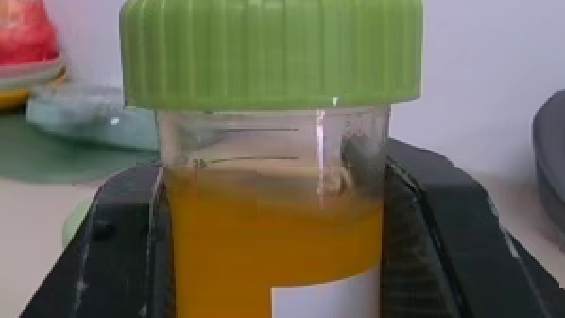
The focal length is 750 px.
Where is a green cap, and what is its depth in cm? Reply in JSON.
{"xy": [244, 46], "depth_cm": 7.2}
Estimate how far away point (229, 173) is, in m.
0.077
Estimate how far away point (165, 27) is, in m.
0.075
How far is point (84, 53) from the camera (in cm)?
74.4
